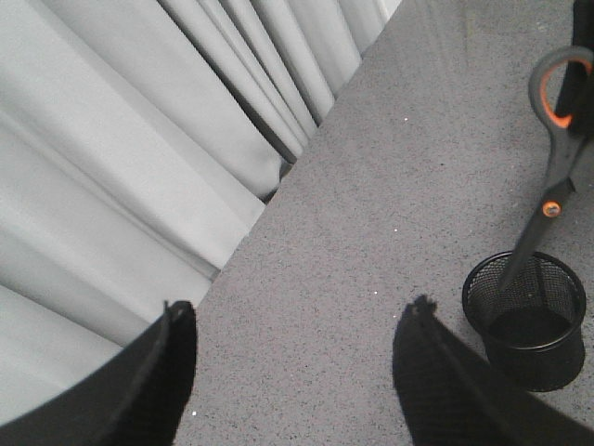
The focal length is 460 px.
In this camera frame, the fingers aim at the scissors at column 570, row 132 once they move up.
Seen from the wrist camera, the scissors at column 570, row 132 is offset from the fingertips by 18 cm right.
Looking through the camera, the scissors at column 570, row 132 is about 29 cm away.
